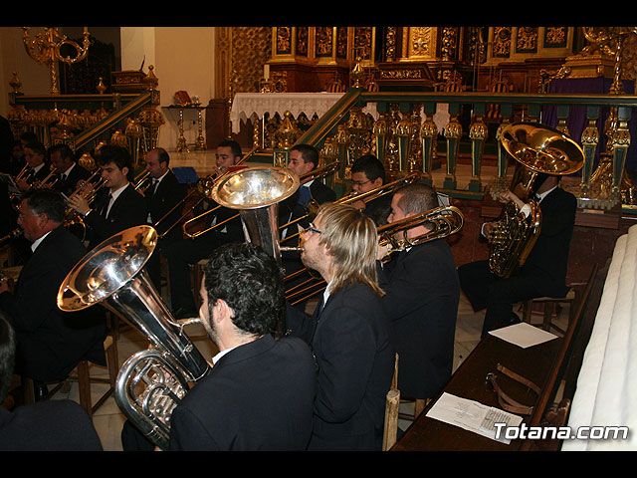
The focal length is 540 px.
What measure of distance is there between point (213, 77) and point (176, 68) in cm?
113

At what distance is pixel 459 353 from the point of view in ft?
14.0

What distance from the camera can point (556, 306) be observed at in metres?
5.06

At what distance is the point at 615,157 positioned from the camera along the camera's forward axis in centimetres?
468

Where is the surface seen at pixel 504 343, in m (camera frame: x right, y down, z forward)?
(0.93, 0.52, 2.69)

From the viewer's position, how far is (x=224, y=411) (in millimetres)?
1529

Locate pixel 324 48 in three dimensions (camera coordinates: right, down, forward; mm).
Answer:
(137, -4031, 11398)

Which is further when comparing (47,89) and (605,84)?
(47,89)

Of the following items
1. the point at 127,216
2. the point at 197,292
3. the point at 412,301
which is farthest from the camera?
the point at 197,292

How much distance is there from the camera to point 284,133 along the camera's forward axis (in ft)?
18.7

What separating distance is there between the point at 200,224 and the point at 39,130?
506cm

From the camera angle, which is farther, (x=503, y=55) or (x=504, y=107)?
(x=503, y=55)

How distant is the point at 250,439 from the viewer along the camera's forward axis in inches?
61.2

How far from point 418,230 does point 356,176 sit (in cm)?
148

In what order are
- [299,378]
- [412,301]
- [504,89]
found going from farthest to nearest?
[504,89], [412,301], [299,378]

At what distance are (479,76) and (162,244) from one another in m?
7.74

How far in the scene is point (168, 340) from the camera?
1.92 metres

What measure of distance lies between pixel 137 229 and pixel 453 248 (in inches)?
153

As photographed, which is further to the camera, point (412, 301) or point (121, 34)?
point (121, 34)

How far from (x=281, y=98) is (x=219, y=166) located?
4039mm

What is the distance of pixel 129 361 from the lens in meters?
1.75

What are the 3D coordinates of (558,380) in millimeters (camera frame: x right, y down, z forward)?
(776, 458, 1740)

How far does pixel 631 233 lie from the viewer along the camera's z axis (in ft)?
9.26
